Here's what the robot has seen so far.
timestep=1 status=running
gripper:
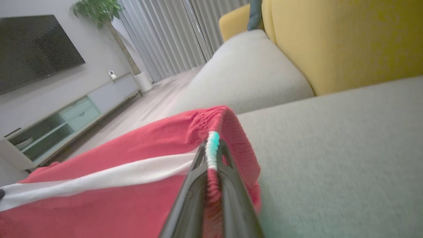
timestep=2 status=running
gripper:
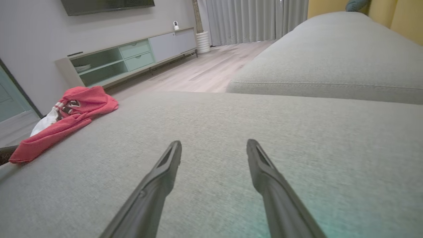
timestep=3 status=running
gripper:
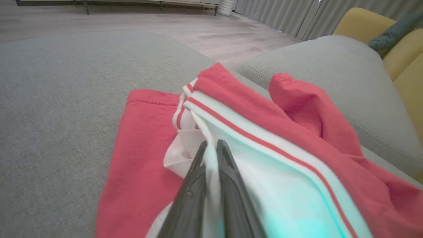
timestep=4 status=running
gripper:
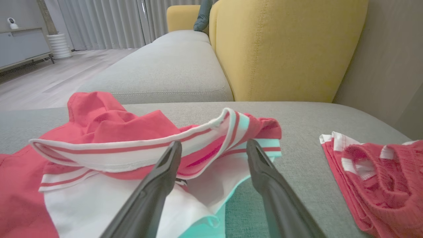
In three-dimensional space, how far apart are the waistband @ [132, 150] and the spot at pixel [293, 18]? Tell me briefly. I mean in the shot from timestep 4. Around 0.46 m.
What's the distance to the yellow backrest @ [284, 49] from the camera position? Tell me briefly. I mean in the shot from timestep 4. Roughly 0.41 m from the viewpoint.
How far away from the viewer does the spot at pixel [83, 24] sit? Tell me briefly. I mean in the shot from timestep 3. It's about 1.29 m away.
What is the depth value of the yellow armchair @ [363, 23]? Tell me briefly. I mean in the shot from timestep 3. 1.75 m.
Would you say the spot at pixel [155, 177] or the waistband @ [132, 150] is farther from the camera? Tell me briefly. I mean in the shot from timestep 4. The farther one is the waistband @ [132, 150].
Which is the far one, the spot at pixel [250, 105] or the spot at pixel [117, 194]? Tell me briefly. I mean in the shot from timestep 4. My answer is the spot at pixel [250, 105].
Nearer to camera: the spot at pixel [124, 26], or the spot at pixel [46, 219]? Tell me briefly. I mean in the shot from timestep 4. That's the spot at pixel [46, 219].
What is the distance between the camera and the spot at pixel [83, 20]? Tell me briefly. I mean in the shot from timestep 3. Its depth is about 1.36 m.
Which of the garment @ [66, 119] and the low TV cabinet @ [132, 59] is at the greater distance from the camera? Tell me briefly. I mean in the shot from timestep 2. The low TV cabinet is more distant.
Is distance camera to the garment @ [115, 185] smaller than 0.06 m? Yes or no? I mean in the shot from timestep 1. No.
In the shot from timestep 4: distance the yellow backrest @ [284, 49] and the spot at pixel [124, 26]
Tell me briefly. roughly 3.70 m
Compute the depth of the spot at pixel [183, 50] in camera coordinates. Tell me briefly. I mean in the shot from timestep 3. 0.36 m, roughly.
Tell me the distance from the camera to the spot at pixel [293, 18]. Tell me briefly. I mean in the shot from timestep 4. I'd say 0.37 m.
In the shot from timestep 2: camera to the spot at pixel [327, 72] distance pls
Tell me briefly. Roughly 0.38 m.
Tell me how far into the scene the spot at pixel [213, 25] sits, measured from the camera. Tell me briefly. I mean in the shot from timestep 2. I'd say 3.61 m.
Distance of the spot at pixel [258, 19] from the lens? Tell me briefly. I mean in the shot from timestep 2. Around 3.10 m.
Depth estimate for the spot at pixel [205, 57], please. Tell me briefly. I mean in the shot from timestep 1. 3.56 m or so.
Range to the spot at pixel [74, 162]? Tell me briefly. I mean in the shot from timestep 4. Approximately 0.13 m.
